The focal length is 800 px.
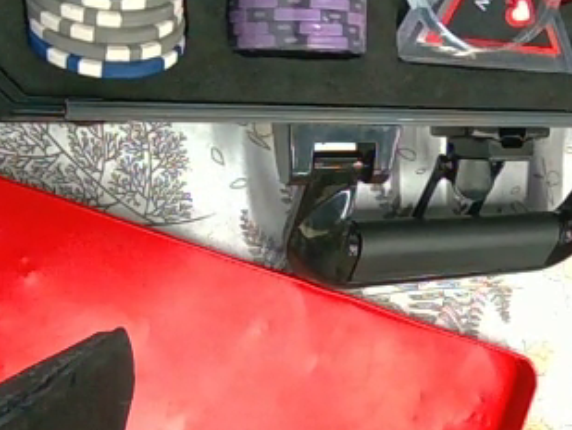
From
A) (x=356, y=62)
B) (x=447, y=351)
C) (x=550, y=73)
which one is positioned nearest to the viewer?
(x=356, y=62)

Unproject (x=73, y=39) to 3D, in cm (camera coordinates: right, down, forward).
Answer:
(-5.1, -4.2, 20.2)

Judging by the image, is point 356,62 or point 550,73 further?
point 550,73

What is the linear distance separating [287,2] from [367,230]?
9.3 centimetres

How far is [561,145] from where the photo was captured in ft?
1.08

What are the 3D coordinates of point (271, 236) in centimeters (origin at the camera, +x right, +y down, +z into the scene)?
(-0.4, 0.8, 29.0)

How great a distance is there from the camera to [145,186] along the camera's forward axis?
271 mm

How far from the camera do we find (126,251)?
0.882 feet

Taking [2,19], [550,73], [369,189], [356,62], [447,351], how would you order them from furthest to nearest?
[447,351] → [369,189] → [550,73] → [356,62] → [2,19]

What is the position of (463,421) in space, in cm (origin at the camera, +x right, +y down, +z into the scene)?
(7.6, 8.8, 32.8)

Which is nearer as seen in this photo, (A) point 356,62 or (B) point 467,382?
(A) point 356,62

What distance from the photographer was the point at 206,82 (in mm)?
221

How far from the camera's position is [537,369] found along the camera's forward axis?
13.45 inches

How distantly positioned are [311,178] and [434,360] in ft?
0.37

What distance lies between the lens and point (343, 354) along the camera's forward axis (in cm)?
30.3

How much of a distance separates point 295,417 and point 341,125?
120mm

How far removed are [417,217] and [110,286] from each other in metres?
0.11

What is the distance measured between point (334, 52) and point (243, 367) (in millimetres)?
123

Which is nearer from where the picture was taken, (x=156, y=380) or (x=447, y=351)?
(x=156, y=380)

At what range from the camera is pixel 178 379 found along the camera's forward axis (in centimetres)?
28.2

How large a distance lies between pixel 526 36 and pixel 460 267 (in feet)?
0.29

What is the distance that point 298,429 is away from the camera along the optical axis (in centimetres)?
30.1

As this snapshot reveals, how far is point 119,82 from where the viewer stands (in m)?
0.21
